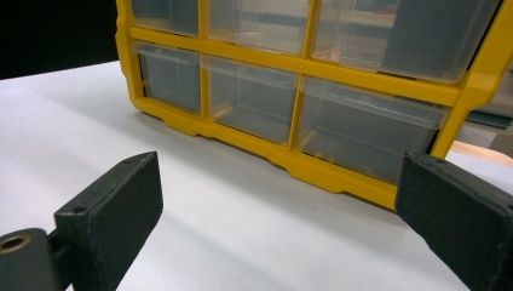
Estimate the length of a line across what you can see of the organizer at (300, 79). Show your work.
Real span: about 38.5 cm
Edge pixels: (134, 104), (482, 104)
Span in the image = 482 - 134 = 348 px
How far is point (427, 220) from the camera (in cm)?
8.2
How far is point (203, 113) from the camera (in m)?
0.327
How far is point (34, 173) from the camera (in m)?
0.258
